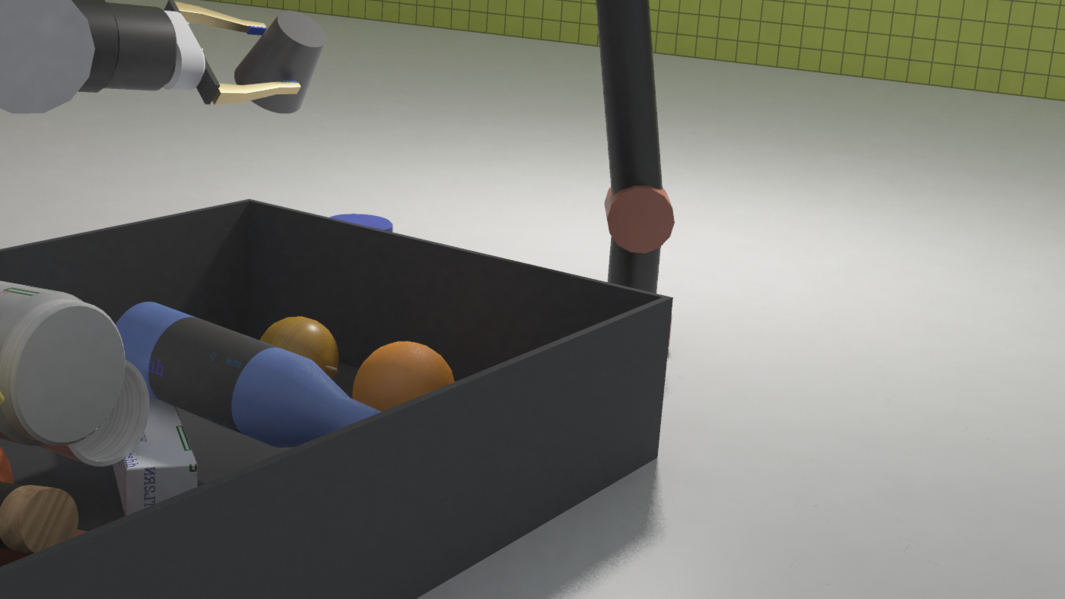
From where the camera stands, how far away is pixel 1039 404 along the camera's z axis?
1254 millimetres

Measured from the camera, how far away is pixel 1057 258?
1.770 metres

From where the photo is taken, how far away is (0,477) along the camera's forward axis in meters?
0.843

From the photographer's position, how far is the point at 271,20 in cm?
364.0

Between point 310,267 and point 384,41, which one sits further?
point 384,41

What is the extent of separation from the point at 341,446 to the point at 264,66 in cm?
73.2

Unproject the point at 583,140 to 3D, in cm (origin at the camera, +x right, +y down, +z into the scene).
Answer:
(7.8, -24.6, 232.8)

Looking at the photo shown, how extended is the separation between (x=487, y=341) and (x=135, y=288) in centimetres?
27.5

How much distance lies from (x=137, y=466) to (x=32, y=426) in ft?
0.444

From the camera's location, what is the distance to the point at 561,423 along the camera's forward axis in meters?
0.950

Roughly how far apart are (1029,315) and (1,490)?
3.687 ft

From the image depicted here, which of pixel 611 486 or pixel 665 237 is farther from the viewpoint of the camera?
pixel 665 237

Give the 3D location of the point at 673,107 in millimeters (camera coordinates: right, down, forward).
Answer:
(255, -347, 2721)

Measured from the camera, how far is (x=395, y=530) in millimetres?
819

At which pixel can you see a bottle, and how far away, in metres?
[234,378], 0.945 metres

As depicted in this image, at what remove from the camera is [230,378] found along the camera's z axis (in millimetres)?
946

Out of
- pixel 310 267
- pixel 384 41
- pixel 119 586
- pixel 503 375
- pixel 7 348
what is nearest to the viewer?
pixel 119 586

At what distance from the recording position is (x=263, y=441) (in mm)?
948
